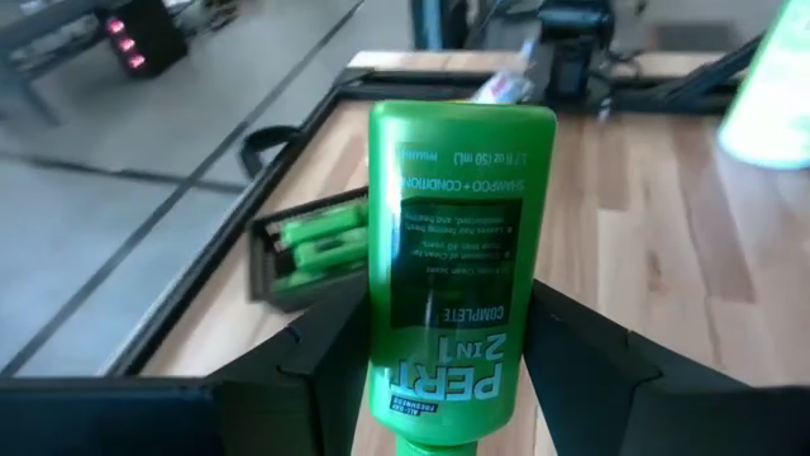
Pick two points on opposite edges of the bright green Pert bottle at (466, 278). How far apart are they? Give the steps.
True size: about 3.5 cm
Endpoints: (368, 277), (532, 280)
Size in pixels = sqrt((532 - 368)^2 + (280 - 277)^2) = 164 px
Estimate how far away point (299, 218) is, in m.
0.44
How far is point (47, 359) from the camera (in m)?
1.48
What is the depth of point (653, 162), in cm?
50.1
